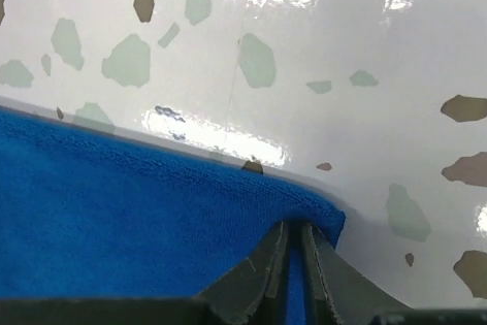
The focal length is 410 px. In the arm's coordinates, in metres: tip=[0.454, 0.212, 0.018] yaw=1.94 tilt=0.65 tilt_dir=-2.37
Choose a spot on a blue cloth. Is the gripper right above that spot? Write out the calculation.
Blue cloth: pixel (73, 212)
Where the gripper would land: (295, 230)
Error right in the picture ≈ -0.104 m
Error up in the picture ≈ -0.005 m, after correcting for the viewing angle (in raw pixels, the point is above the landing spot)
Picture right, in the arm's axes = (cos(yaw), sin(yaw)) = (cos(1.94), sin(1.94)) = (-0.361, 0.933)
Picture up, in the arm's axes = (-sin(yaw), cos(yaw)) = (-0.933, -0.361)
Move = error right × picture right + error up × picture up = -0.104 × (-0.361, 0.933) + (-0.005) × (-0.933, -0.361) = (0.042, -0.095) m
Goal = tip + move = (0.454, 0.212) + (0.042, -0.095) = (0.496, 0.117) m
Length of the move = √(0.042² + (-0.095)²) = 0.104 m
Lined up (within 0.02 m)? 0.104 ≥ 0.02, so no
